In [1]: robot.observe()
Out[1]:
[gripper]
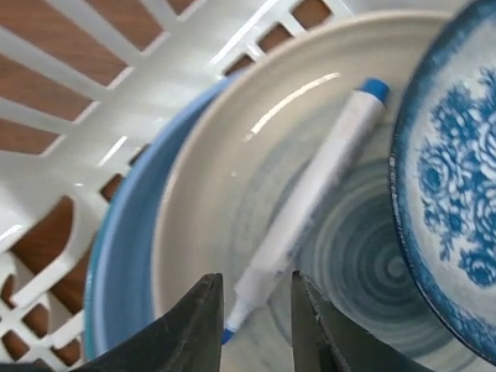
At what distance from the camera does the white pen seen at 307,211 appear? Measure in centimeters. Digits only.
18.3
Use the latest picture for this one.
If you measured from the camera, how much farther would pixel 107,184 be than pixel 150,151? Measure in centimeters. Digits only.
7.4
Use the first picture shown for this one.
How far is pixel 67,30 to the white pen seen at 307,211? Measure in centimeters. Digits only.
16.1
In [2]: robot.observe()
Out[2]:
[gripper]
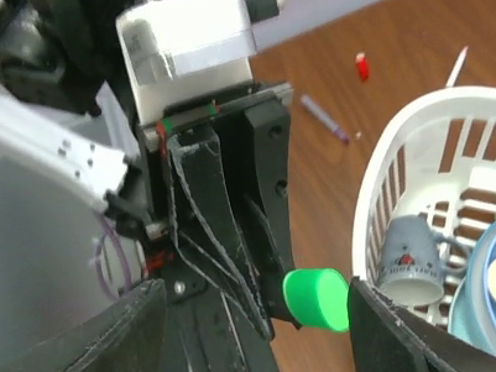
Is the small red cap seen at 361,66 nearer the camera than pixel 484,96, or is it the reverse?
pixel 484,96
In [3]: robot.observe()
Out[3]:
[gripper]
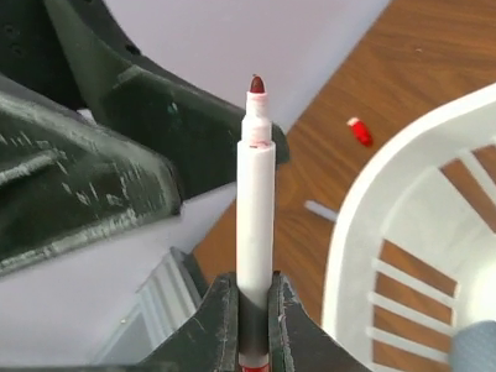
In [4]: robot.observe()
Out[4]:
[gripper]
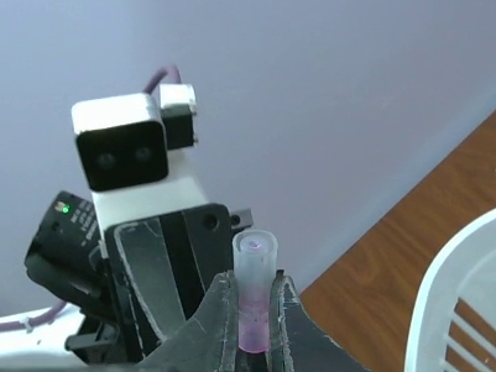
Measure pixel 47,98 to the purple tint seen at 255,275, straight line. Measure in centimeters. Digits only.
59.4
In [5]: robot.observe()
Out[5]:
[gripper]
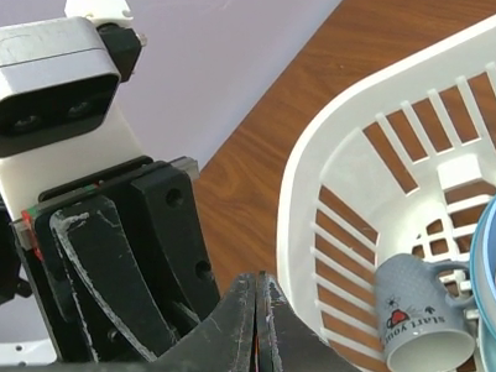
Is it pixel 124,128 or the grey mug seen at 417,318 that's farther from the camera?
grey mug seen at 417,318
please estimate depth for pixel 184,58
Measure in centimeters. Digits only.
70.2
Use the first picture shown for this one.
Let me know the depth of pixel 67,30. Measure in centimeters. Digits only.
25.4
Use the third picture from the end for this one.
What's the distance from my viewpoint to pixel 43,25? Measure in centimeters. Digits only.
19.6
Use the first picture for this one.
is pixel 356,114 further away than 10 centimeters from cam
Yes
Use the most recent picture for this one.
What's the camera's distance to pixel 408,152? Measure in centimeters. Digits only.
45.6
